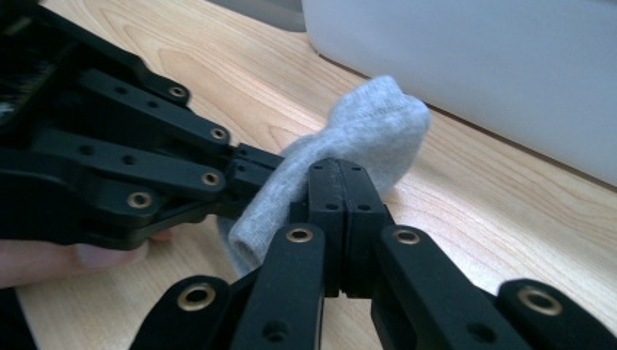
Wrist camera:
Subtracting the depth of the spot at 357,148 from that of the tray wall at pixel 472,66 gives 5.0 centimeters.
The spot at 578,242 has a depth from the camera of 13.0 centimeters.
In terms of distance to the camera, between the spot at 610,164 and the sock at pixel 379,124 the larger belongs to the spot at 610,164.
